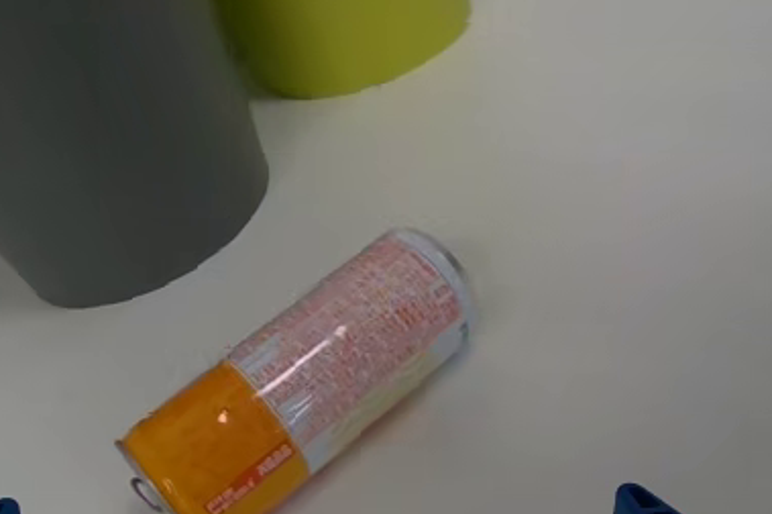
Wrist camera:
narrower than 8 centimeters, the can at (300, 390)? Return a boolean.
true
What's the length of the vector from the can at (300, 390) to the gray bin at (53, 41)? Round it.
18 centimeters
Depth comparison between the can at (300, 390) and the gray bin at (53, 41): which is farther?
the gray bin
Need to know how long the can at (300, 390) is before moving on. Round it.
13 centimeters
